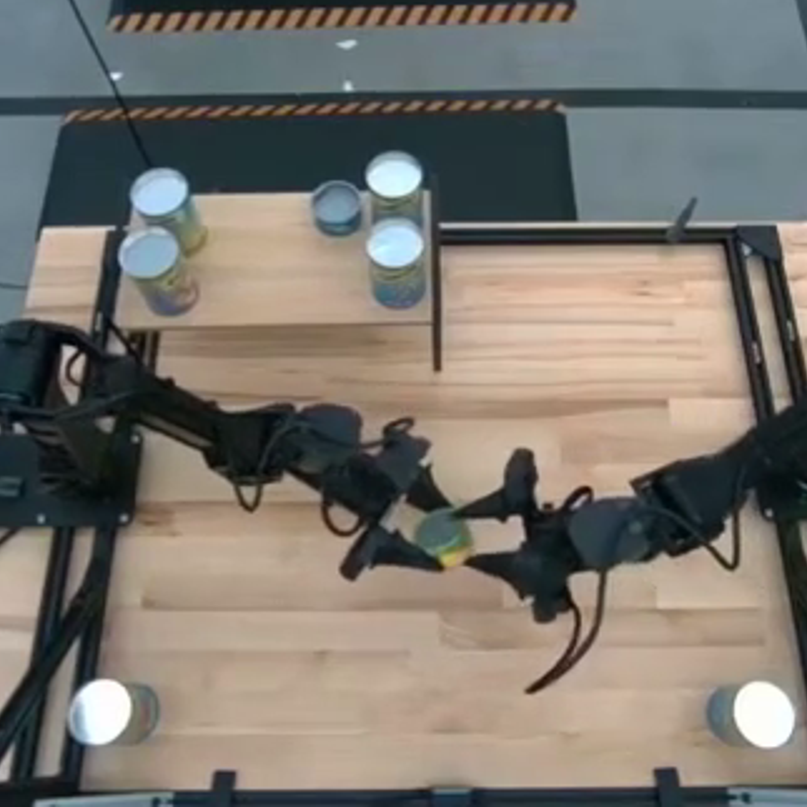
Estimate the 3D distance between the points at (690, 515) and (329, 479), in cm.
37.0
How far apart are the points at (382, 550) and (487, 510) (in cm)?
11.7
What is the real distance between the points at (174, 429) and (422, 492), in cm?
29.0
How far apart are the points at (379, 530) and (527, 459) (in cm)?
17.5
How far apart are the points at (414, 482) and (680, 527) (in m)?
0.299
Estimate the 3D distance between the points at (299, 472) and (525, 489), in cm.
24.6
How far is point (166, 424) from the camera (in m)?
0.754
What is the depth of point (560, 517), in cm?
80.9
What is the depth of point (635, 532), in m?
0.704
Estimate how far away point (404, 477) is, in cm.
82.4
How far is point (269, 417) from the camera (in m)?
0.872
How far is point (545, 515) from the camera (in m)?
0.818
